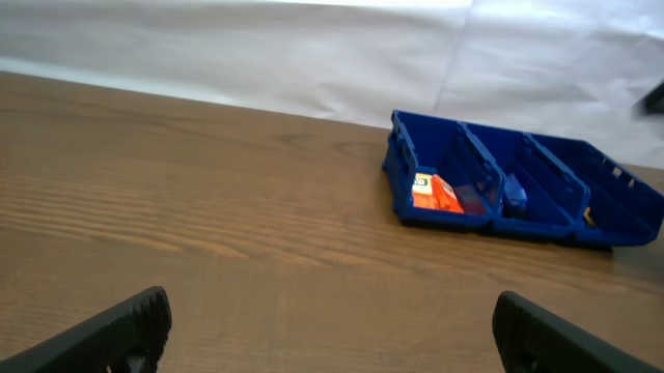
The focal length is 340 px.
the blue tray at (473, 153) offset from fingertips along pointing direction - 0.328 meters
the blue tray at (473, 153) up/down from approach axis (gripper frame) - down 0.074 meters
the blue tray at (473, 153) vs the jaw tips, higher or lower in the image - higher
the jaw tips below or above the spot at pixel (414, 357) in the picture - above
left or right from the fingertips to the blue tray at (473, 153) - right
